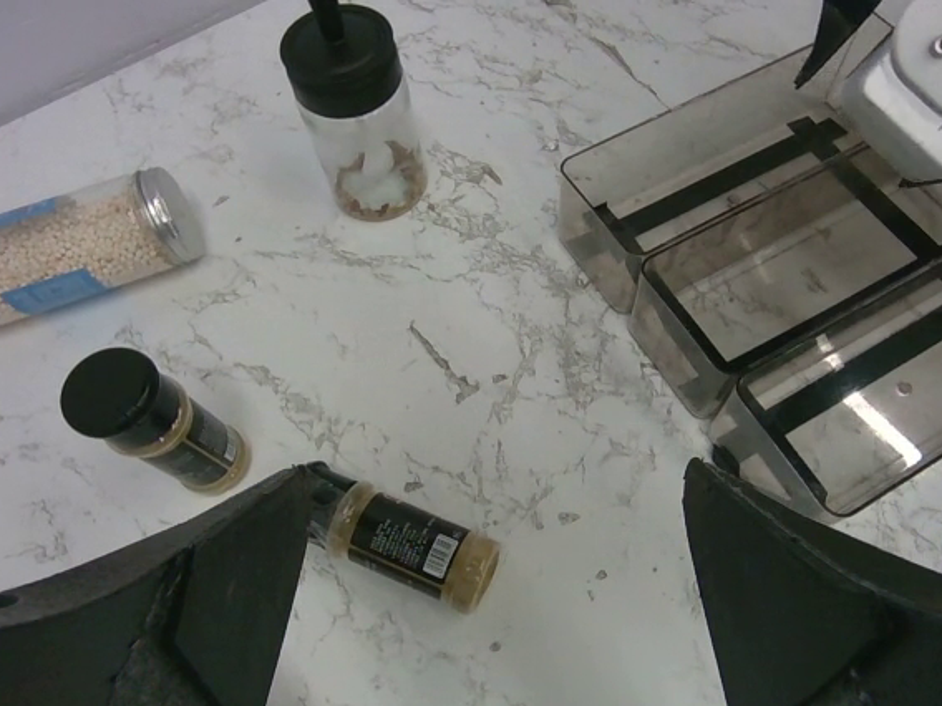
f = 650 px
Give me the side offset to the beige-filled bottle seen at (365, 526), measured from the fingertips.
6.3 cm to the left.
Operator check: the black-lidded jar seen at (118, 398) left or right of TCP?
Pretty sure it's left.
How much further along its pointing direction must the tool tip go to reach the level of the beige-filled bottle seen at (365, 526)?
About 7.1 cm along the axis.
